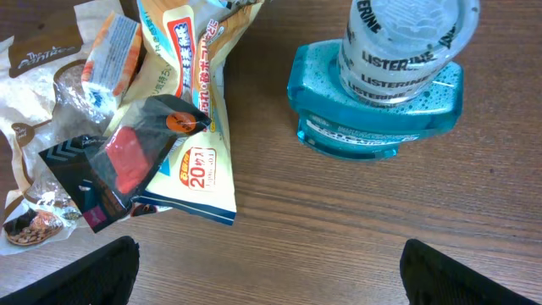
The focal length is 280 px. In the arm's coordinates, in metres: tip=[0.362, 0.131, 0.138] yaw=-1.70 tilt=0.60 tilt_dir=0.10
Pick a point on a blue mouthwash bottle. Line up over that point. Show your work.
Blue mouthwash bottle: pixel (375, 84)
Going straight down, the gripper lands at: (295, 217)
Error right in the picture ≈ 0.035 m
Error up in the picture ≈ 0.052 m
Picture right, in the arm's axes = (cos(yaw), sin(yaw)) = (cos(-1.70), sin(-1.70)) = (-0.129, -0.992)
Picture up, in the arm's axes = (-sin(yaw), cos(yaw)) = (0.992, -0.129)
Move = error right · picture right + error up · picture up = 0.035 · (-0.129, -0.992) + 0.052 · (0.992, -0.129) = (0.047, -0.041) m
New position = tip + move = (0.362, 0.131) + (0.047, -0.041) = (0.409, 0.090) m
Distance to move = √(0.047² + (-0.041)²) = 0.062 m
Lined up before the move (within 0.02 m)? 0.062 ≥ 0.02, so no
